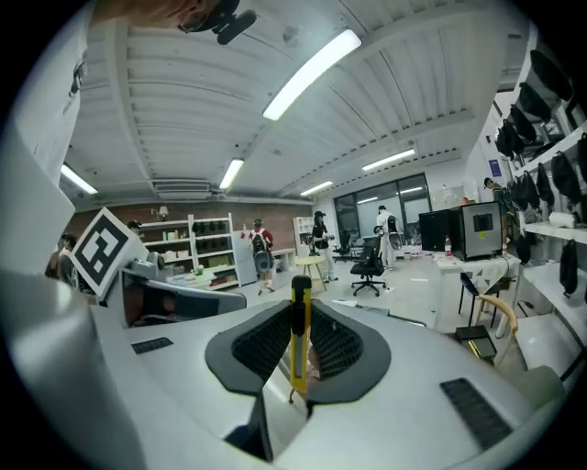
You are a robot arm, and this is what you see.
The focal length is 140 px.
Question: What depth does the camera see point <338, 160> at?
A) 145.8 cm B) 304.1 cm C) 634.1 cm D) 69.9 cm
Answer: B

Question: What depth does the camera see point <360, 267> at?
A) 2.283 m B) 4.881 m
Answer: A

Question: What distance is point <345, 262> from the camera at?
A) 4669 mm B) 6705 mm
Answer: A

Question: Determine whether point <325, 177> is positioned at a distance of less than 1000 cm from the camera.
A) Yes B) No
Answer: A

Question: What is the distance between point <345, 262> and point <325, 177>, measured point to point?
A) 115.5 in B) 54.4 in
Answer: A

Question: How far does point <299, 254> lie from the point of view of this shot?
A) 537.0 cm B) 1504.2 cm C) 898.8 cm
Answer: A

